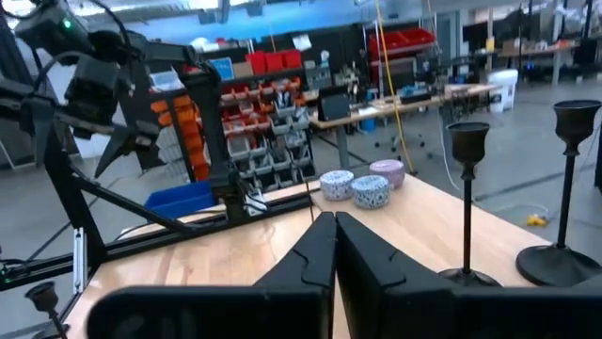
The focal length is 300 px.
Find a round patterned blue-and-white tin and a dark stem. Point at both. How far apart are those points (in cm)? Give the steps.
Round patterned blue-and-white tin: at (371, 185), depth: about 48.7 cm
Dark stem: at (467, 182), depth: about 25.1 cm
Gap in the image plane: about 3.0 cm
Depth gap = 48.7 - 25.1 = 23.6 cm
Straight-line distance = sqrt(gap in the image plane^2 + depth gap^2) = sqrt(3.0^2 + 23.6^2) = 23.8 cm
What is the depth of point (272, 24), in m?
5.021
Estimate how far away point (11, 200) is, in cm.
423.9
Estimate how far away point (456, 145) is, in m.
0.242
